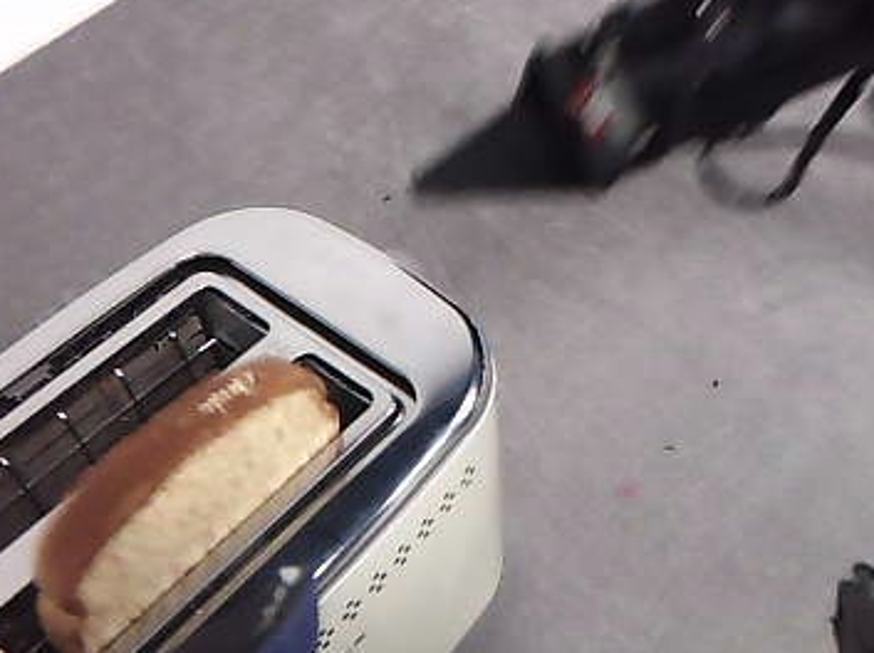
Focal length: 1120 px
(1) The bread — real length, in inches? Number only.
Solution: 4.4
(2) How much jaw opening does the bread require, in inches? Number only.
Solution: 1.8
